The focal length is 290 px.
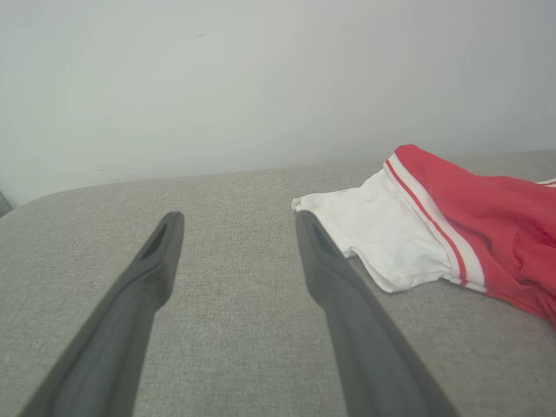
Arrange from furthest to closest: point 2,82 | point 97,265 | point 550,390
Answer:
1. point 2,82
2. point 97,265
3. point 550,390

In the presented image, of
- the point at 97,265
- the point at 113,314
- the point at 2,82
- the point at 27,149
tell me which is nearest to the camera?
the point at 113,314

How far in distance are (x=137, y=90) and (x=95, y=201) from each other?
0.844ft

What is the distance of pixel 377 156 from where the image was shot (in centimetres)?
58.3

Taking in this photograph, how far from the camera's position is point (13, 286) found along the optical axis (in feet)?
0.722

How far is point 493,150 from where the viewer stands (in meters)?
0.589

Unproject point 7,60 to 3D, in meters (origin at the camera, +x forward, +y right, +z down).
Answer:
(0.439, -0.486, -0.268)

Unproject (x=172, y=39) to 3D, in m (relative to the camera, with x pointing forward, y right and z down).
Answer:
(0.445, -0.175, -0.283)

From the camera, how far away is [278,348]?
0.171 m

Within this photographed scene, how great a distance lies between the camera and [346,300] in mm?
70

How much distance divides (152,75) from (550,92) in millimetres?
720

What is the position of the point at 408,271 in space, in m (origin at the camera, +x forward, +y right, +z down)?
(0.202, 0.088, 0.043)

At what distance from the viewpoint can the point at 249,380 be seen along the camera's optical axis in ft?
0.515

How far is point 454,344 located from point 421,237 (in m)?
0.085

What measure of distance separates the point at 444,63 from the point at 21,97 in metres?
0.773

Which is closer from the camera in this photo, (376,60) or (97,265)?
(97,265)

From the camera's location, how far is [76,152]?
0.548 meters

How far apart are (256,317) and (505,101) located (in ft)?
2.006

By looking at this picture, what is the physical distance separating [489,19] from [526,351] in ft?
1.714

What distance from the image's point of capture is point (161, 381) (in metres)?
0.157

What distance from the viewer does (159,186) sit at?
360 millimetres

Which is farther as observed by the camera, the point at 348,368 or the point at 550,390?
the point at 550,390

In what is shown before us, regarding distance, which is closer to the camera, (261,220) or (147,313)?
(147,313)
